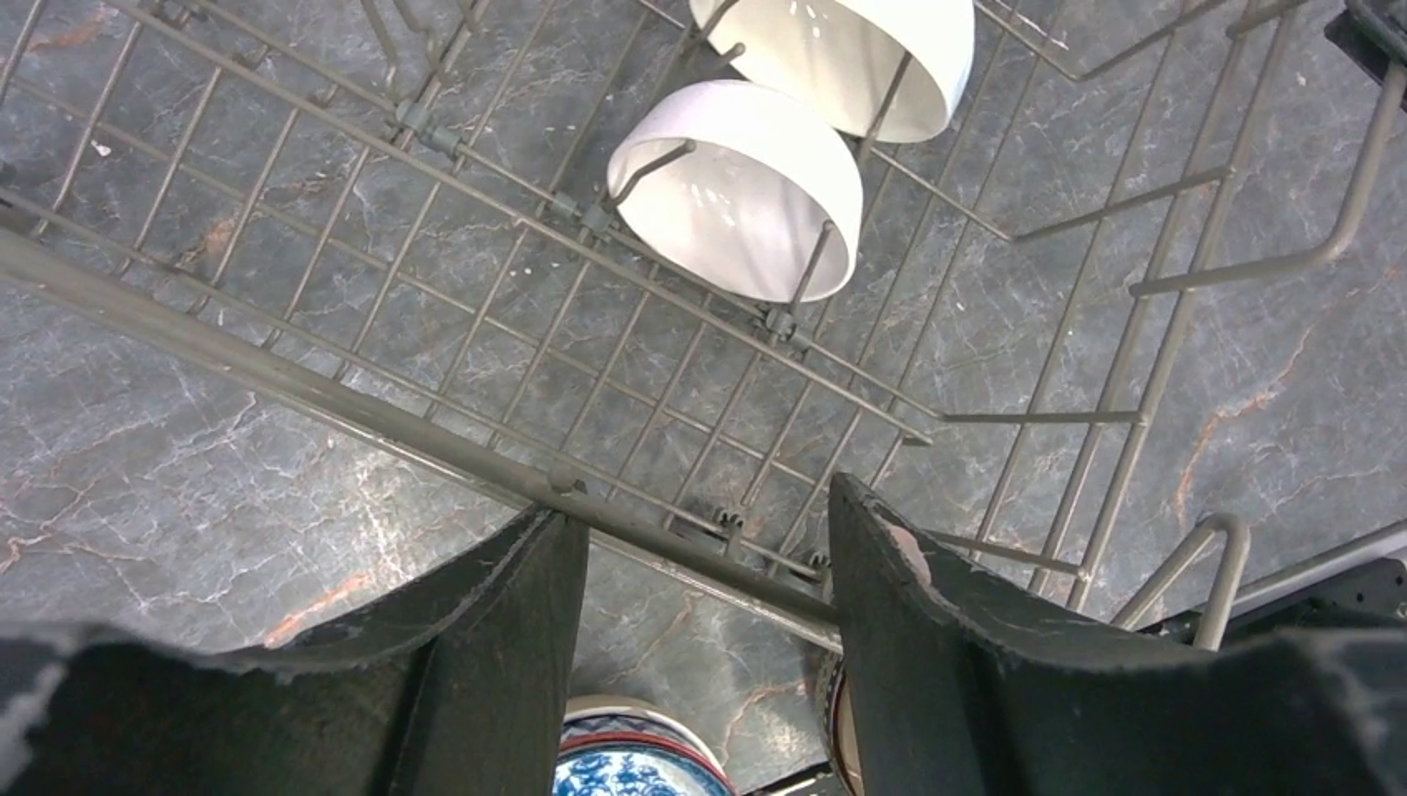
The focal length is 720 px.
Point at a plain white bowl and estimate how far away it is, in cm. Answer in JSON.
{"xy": [730, 211], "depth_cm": 32.4}
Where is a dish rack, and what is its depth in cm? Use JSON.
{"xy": [389, 92], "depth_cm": 33.9}
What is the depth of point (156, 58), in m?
0.31
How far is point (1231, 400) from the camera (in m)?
0.48
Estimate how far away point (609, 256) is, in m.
0.37
